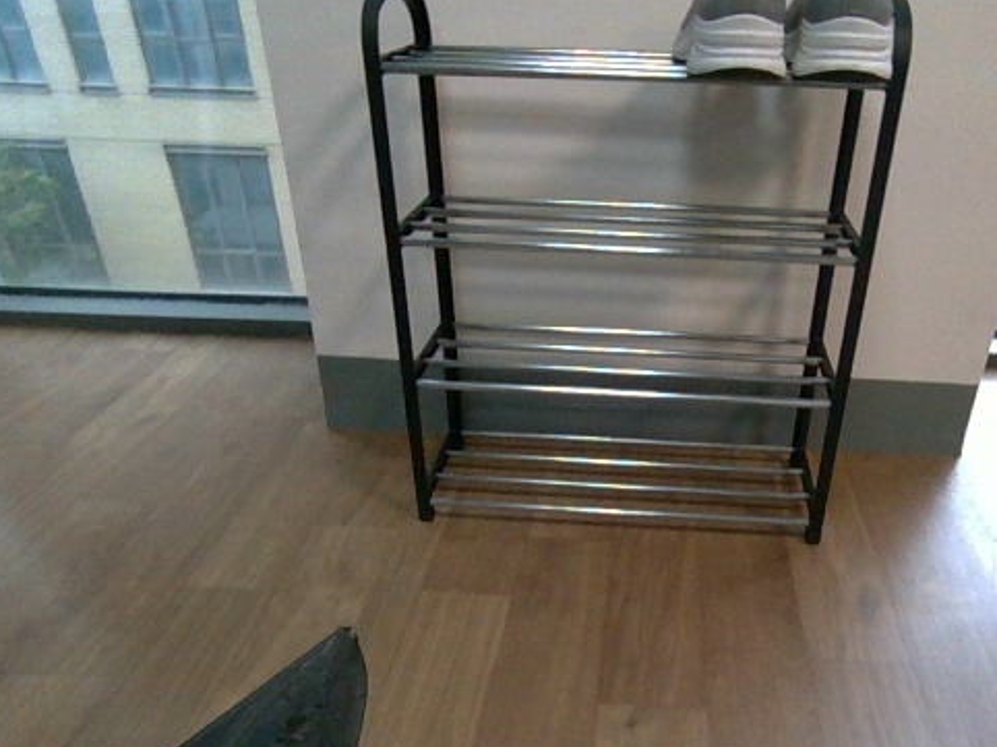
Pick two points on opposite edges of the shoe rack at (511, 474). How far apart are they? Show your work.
Physical size ≈ 50.6 cm
Opposite edges: (387, 256), (871, 268)
Apparent size = sqrt((871 - 387)^2 + (268 - 256)^2) = 484 px
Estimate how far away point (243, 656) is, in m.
0.806
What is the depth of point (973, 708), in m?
0.765
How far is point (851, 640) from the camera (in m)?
0.841
